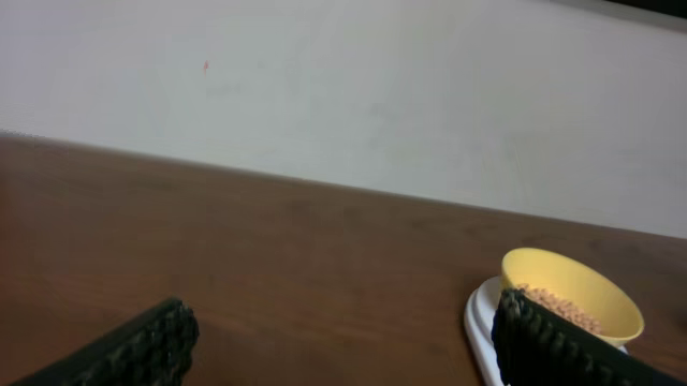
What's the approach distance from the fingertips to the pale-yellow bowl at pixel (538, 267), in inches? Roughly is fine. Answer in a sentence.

Measured along the approach axis, the fingertips are short of the pale-yellow bowl at pixel (538, 267) by 9 in.

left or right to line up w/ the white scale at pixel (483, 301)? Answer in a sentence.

The side of the gripper that the white scale at pixel (483, 301) is on is the right.

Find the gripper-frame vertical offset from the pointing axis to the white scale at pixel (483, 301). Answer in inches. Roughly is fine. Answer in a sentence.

The up/down move of the end effector in its own frame that lines it up with the white scale at pixel (483, 301) is 7 in down.

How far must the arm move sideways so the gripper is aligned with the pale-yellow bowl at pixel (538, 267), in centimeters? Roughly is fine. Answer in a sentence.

For the fingers to line up with the pale-yellow bowl at pixel (538, 267), the hand should shift 21 cm to the right.

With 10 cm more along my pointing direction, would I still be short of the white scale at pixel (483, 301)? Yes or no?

yes

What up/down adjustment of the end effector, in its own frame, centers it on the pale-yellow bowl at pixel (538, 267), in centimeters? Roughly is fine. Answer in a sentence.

For the arm to point straight at the pale-yellow bowl at pixel (538, 267), its up/down shift in the tool frame is 16 cm down.

